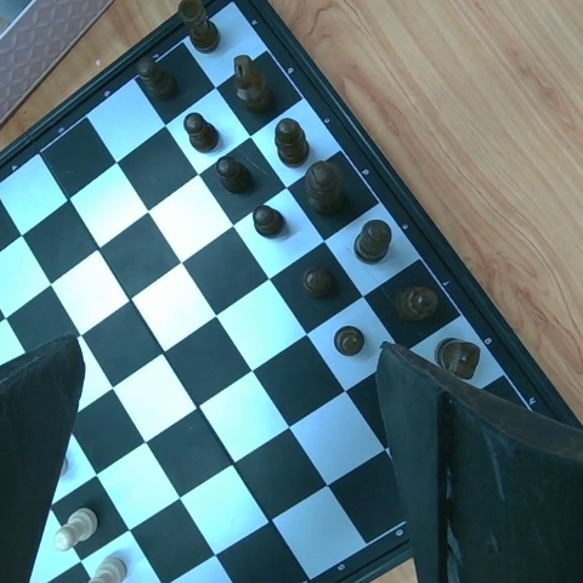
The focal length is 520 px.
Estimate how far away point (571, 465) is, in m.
0.060
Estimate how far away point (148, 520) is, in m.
0.288
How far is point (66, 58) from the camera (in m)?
0.334
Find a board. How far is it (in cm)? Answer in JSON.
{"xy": [94, 242], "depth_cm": 30.1}
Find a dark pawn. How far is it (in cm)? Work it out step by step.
Pixel: (202, 132)
Opposite edges: (194, 113), (209, 150)
Span in the image = sqrt((209 - 194)^2 + (150 - 113)^2) = 40 px
Physical span: about 2.1 cm
Distance = focal length * physical span / span in the image = 520 * 2.1 / 40 = 27.3 cm
